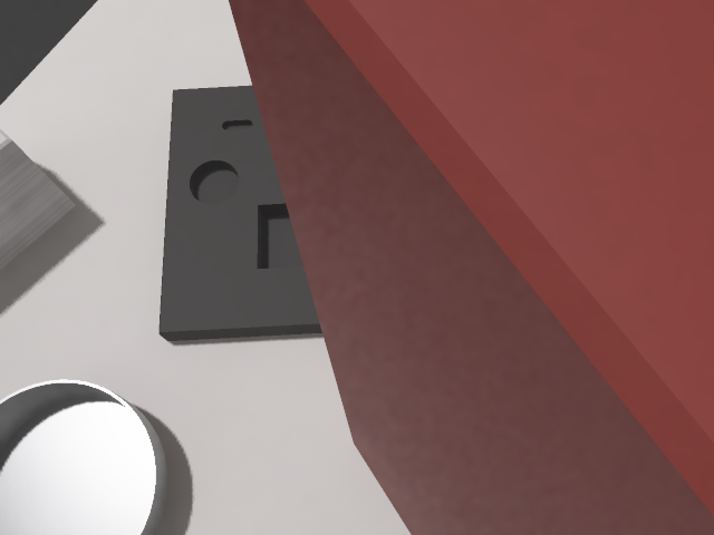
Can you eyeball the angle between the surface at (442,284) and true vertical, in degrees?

0 deg

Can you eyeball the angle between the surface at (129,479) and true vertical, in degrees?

90 deg

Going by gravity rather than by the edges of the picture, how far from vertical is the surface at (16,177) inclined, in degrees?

0 deg

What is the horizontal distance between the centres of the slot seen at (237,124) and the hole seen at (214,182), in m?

0.03 meters

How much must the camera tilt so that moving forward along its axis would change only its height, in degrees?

20 deg

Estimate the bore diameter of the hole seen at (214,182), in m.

0.02 meters

